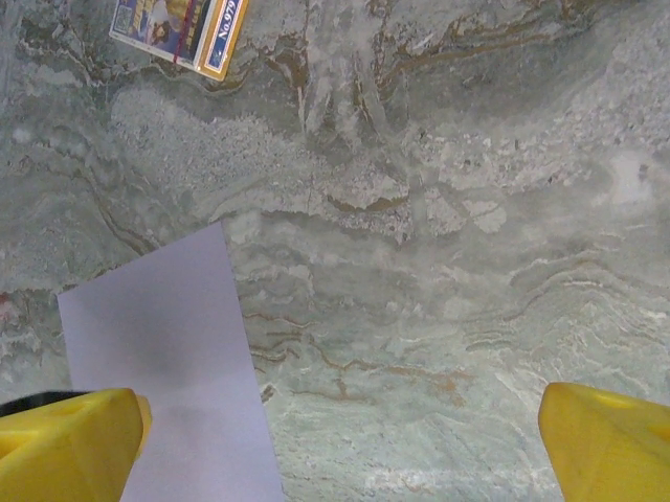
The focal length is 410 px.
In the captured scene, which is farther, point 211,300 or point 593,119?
point 211,300

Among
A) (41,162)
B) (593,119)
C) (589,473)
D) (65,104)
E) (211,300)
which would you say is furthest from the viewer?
(41,162)

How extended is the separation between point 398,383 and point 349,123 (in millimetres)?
118

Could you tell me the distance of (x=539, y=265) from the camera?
14.8 cm

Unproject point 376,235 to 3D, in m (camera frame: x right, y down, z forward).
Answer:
(0.018, -0.007, 0.181)

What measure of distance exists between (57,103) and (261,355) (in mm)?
270

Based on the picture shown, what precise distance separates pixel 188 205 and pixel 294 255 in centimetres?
8.3

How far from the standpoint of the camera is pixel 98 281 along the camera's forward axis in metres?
0.30

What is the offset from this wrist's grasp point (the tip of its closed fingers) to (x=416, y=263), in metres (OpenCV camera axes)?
(0.032, -0.031, 0.079)

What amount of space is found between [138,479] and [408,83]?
30.4 centimetres

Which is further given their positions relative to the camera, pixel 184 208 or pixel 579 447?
pixel 184 208

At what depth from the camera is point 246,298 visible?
223 mm

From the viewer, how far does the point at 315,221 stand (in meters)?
0.20

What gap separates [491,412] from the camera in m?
0.16

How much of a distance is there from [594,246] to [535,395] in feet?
0.19

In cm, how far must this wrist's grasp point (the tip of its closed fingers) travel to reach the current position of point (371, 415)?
10.1

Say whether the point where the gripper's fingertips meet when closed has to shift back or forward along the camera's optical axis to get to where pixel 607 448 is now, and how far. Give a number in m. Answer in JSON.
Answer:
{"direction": "back", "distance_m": 0.021}

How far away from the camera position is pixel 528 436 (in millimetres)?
152

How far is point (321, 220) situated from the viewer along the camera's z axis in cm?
19.6

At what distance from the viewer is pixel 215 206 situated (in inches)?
9.17

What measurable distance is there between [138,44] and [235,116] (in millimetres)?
77

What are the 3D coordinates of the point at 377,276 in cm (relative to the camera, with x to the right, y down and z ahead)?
(1.8, 1.1, 18.2)

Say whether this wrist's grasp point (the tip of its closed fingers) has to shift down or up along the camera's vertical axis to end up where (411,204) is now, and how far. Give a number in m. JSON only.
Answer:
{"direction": "up", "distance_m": 0.055}

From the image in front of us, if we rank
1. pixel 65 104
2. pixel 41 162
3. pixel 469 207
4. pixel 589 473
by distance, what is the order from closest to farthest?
pixel 589 473 < pixel 469 207 < pixel 65 104 < pixel 41 162

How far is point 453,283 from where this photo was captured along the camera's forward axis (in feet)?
0.54

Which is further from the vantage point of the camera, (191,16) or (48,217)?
(48,217)

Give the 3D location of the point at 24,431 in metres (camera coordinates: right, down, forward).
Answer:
(-0.055, 0.032, 0.072)
